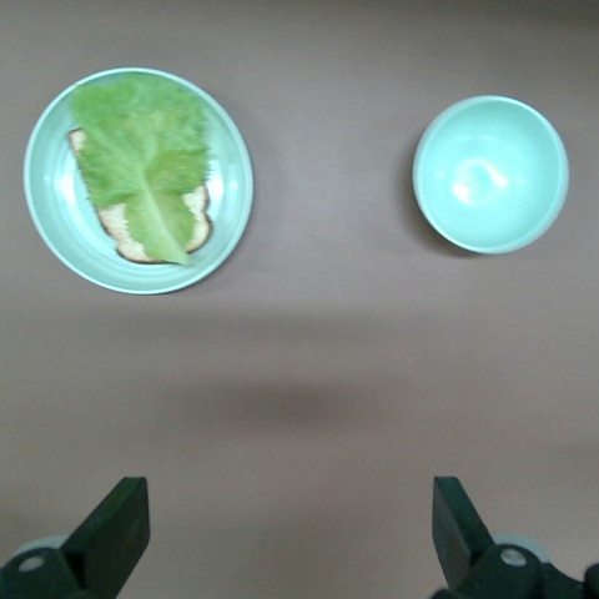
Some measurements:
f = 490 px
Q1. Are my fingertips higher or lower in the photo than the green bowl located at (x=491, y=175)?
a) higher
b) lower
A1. b)

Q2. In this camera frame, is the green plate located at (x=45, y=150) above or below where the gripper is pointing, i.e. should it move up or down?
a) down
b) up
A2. b)

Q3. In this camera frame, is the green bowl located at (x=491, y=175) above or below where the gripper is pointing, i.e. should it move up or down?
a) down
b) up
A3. b)

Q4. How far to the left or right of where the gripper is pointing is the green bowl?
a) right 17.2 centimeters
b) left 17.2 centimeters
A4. a)

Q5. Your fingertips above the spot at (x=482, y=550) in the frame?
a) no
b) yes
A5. b)

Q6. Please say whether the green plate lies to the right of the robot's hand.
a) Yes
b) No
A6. b)

